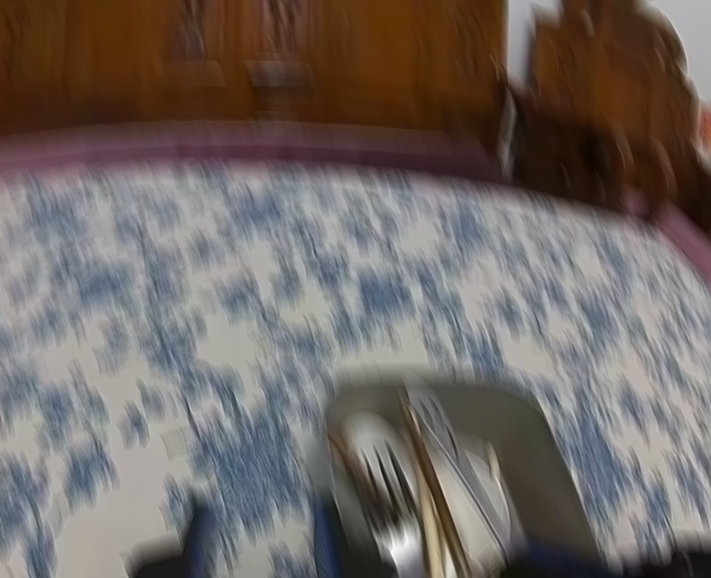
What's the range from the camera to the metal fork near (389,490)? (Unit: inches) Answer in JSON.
{"answer_in": 8.6}
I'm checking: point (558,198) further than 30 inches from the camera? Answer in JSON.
{"answer": true}
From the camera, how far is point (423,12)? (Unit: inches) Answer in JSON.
{"answer_in": 44.9}
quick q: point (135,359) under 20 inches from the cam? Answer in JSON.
{"answer": true}
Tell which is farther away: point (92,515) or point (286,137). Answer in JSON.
{"answer": "point (286,137)"}
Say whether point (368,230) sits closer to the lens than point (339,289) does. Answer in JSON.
{"answer": false}
